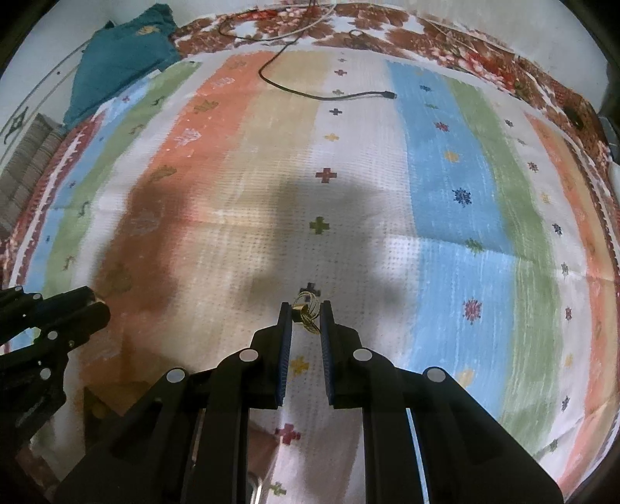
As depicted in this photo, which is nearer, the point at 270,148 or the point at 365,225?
the point at 365,225

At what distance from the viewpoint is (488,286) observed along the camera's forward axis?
16.8cm

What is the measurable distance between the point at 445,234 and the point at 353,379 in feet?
0.547

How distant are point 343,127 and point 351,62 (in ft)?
0.678

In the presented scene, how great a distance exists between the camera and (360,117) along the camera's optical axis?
251 mm

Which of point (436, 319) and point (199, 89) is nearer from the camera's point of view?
point (436, 319)

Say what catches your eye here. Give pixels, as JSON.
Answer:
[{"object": "black cable", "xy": [329, 98]}]

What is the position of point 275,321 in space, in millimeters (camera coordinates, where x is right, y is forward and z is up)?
(-25, 173, -50)

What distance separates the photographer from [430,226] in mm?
190

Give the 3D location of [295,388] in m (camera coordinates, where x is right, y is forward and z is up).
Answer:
(-0.010, 0.153, -0.097)

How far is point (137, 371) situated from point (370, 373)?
0.203 metres

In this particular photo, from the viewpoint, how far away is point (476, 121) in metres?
0.260

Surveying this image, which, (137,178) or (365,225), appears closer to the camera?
(365,225)

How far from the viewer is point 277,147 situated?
0.237 meters

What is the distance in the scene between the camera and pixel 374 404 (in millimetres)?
56

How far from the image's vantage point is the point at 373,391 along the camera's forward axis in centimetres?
6.1

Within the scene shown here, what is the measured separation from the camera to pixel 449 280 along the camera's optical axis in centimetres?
17.1

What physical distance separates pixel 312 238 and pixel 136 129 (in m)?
0.360
